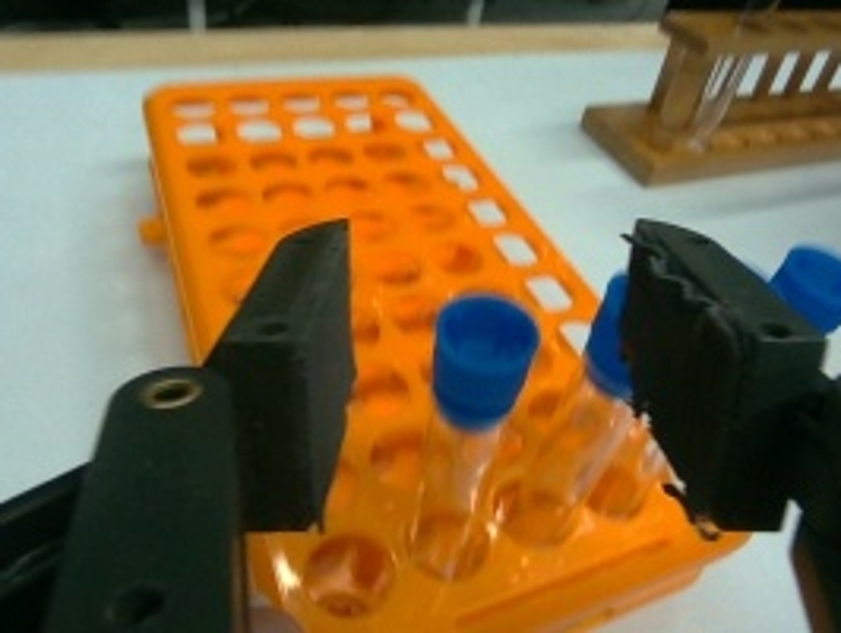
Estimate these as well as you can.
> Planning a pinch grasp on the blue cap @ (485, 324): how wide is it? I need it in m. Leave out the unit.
0.015
